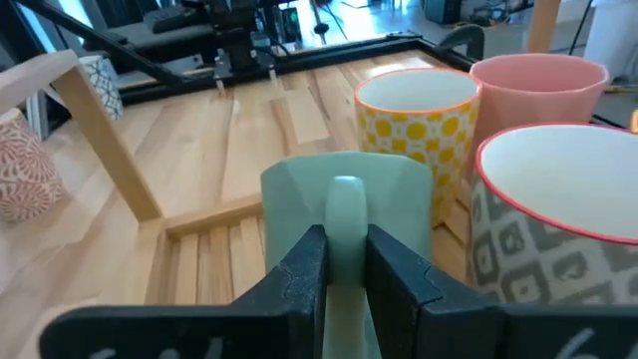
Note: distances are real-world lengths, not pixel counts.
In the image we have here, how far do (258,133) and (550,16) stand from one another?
34.5 cm

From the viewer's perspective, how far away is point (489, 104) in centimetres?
23.5

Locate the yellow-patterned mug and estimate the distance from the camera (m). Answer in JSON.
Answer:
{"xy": [417, 130], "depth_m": 0.204}

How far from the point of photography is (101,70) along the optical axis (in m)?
0.537

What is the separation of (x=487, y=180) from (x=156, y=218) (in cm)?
26.2

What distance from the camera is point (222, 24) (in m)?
0.602

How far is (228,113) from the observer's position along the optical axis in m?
0.534

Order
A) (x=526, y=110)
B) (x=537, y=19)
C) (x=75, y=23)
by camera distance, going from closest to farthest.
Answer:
(x=526, y=110), (x=537, y=19), (x=75, y=23)

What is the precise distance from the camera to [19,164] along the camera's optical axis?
0.334m

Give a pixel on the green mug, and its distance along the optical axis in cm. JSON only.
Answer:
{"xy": [348, 184], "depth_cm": 10.7}

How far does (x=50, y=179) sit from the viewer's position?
36.7cm

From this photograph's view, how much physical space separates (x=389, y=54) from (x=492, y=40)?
3671 mm

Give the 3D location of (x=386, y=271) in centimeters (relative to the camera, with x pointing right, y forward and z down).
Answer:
(1.7, 8.0, 2.2)

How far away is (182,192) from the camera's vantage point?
360mm

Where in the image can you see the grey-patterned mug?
[558,219]

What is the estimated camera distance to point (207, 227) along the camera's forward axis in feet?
0.968

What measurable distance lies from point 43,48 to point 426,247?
0.746 metres

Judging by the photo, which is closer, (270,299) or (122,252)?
(270,299)

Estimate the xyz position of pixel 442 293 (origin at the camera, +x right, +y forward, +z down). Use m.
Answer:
(0.024, 0.062, 0.021)

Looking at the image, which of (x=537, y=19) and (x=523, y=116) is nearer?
(x=523, y=116)
